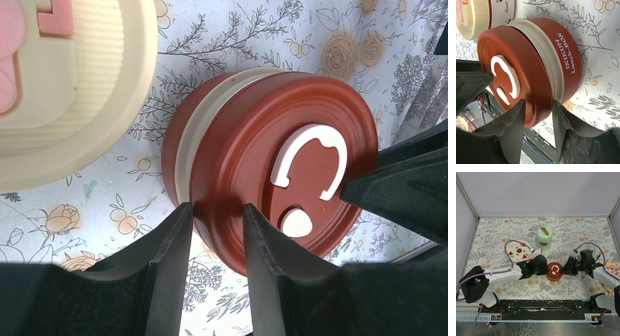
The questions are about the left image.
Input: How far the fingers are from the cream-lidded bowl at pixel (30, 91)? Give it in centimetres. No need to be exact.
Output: Approx. 9 cm
